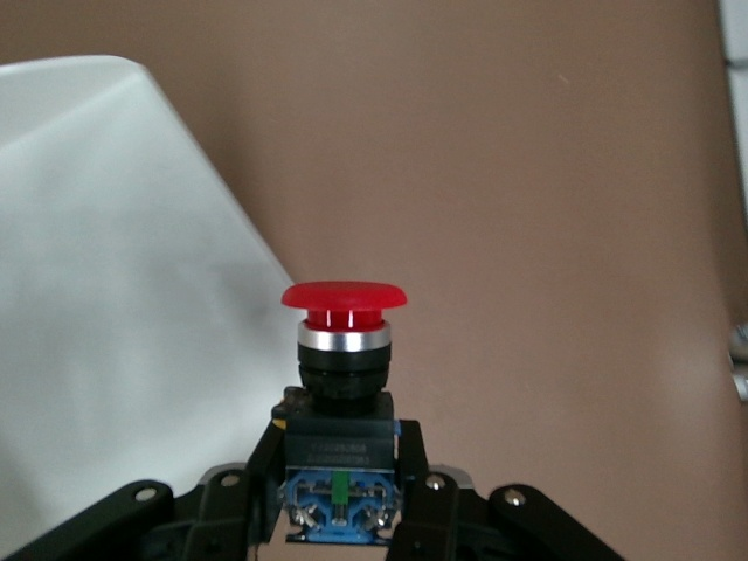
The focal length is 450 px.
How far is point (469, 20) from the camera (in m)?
0.46
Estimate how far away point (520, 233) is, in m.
0.46
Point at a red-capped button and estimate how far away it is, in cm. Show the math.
Pixel: (336, 304)
Opposite edges: (290, 306), (396, 306)
Apparent span = 396 - 290 = 106 px
True span ≈ 3.5 cm
Distance = focal length * true span / apparent span = 450 * 3.5 / 106 = 14.9 cm
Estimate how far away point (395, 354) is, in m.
0.44
